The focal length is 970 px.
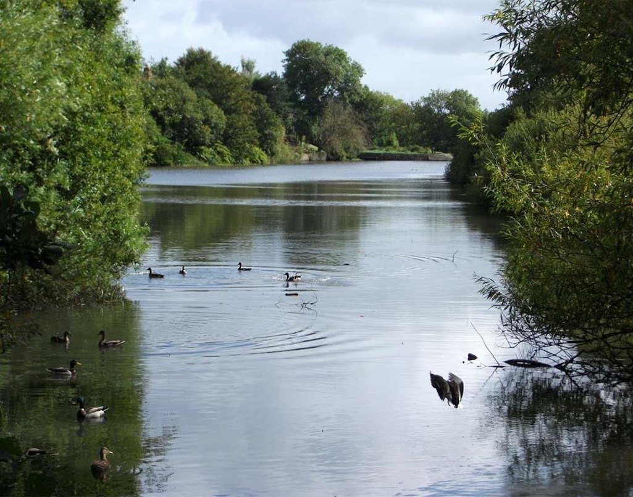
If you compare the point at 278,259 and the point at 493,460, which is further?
the point at 278,259

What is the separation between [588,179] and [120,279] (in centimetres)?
1384

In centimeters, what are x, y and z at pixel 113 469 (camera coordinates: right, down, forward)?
(-225, 246, 1080)

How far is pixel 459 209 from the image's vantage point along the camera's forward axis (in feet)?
176

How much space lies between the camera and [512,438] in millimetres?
12375

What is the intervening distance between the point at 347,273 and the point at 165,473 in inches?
674

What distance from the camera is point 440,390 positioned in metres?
14.4

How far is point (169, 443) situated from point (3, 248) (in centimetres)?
385

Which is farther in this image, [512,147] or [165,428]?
[512,147]

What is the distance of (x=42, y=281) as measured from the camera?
19.3m

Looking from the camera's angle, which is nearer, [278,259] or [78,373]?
[78,373]

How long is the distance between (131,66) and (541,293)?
15122mm

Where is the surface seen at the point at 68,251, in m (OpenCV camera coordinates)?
(-4.56, 0.06, 17.88)

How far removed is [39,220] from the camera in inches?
730

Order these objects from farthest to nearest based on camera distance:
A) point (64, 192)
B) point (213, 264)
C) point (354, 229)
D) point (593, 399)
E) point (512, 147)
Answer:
point (512, 147)
point (354, 229)
point (213, 264)
point (64, 192)
point (593, 399)

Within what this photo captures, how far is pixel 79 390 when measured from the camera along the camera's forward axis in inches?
567

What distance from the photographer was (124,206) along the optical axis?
22.1 meters

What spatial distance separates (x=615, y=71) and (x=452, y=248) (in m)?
23.2

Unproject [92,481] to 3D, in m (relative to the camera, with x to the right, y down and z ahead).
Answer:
(-2.39, 2.49, 10.39)

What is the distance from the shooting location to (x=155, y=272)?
86.1ft

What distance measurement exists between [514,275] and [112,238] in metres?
9.76

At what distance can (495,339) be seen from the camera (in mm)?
18562

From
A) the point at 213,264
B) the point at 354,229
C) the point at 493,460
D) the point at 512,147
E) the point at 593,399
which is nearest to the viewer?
the point at 493,460
